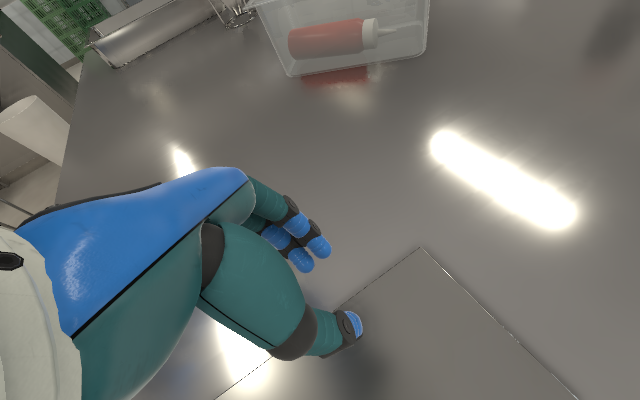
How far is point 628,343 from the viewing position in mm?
202

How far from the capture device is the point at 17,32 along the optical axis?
2775 mm

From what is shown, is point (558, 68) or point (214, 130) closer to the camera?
point (558, 68)

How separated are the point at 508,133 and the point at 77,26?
6169 millimetres

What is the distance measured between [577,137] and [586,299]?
0.645 feet

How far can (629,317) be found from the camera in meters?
0.21

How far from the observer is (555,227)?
0.26 meters

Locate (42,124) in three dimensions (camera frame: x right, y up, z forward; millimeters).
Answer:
(-2337, 636, 2232)

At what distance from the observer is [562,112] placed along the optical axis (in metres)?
0.34

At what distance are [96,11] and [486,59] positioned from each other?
5.53 m

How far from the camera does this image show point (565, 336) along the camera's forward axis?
214 mm

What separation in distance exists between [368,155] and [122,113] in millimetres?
732

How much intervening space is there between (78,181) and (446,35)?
32.57 inches

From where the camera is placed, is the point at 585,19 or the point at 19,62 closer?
the point at 585,19

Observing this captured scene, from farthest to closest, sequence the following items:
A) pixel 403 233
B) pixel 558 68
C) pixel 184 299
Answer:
pixel 558 68 > pixel 403 233 > pixel 184 299

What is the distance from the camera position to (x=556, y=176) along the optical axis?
292 millimetres

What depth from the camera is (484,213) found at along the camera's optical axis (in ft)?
0.95

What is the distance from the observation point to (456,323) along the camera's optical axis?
0.775 feet

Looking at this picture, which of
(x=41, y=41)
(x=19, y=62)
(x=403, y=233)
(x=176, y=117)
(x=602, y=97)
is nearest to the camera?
(x=403, y=233)

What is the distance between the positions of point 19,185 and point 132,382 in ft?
13.38

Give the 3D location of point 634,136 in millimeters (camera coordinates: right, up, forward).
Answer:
(348, 70, 293)

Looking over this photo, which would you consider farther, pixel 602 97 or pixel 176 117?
pixel 176 117

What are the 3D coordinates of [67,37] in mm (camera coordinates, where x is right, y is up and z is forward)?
(-4324, 2783, 4537)
